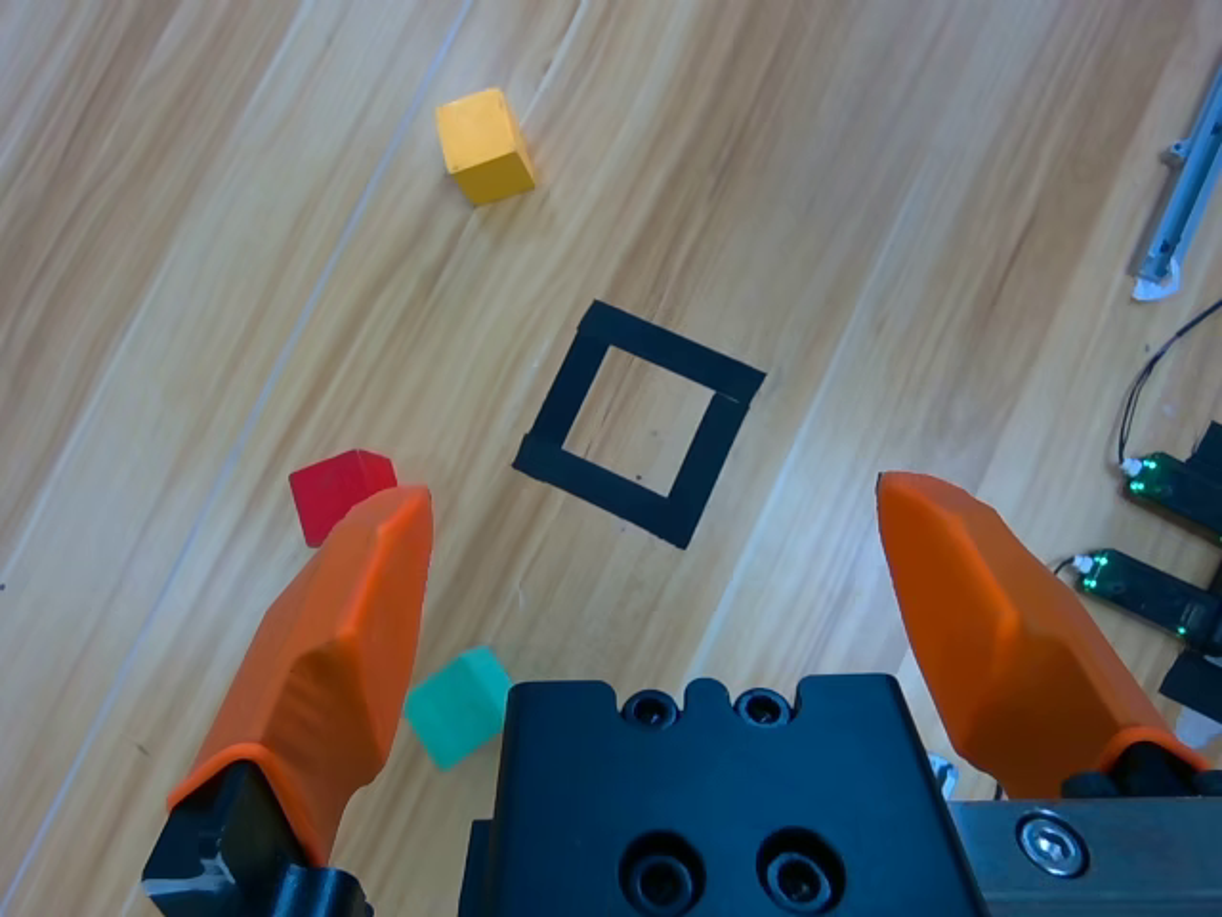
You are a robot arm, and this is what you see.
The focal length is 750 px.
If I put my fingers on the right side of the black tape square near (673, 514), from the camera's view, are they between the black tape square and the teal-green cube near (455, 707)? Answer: no
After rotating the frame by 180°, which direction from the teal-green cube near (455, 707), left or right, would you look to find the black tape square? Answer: left
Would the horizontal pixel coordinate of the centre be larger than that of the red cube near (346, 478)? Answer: yes
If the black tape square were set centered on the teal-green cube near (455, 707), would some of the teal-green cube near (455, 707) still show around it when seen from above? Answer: no
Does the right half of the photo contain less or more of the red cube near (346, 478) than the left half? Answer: less
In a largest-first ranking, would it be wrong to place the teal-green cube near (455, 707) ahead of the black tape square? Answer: yes
